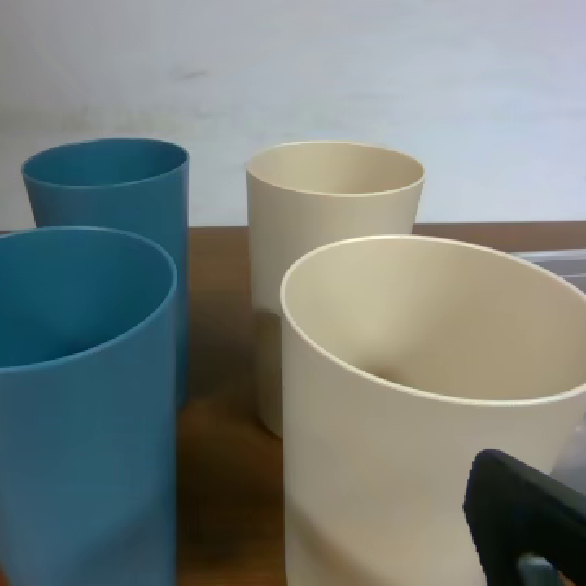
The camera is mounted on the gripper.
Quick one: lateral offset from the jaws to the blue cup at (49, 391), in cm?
4.2 cm to the left
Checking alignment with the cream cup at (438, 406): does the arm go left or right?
right
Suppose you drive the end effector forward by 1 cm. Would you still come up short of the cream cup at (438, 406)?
yes
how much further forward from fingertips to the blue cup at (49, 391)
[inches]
1.5 in
